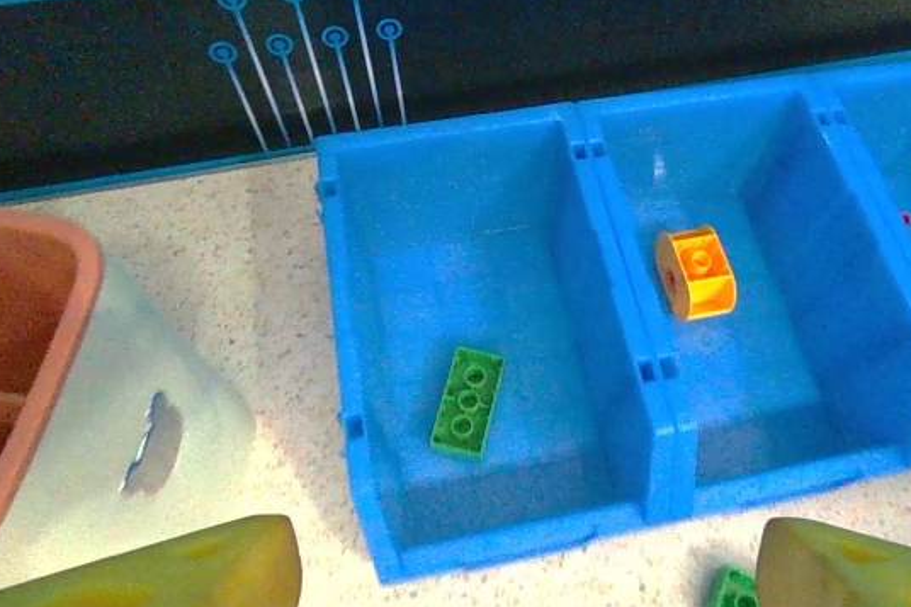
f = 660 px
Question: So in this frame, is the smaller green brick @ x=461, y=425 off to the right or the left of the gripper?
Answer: left

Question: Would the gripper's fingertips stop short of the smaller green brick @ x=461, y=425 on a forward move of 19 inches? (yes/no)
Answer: no

